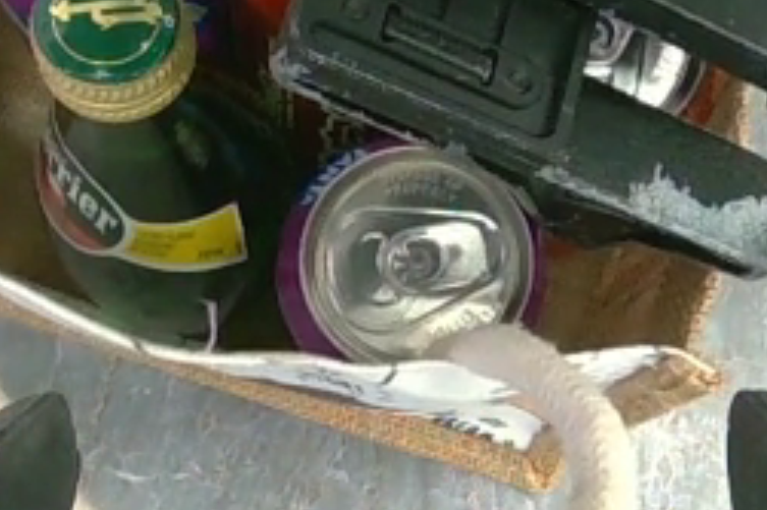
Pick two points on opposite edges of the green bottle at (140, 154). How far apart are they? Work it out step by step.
Real span: about 5.1 cm
Endpoints: (49, 219), (223, 96)
Apparent span = sqrt((223 - 49)^2 + (219 - 96)^2) = 213 px
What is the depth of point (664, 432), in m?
0.39
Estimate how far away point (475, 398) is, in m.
0.25
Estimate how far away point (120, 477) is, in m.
0.37
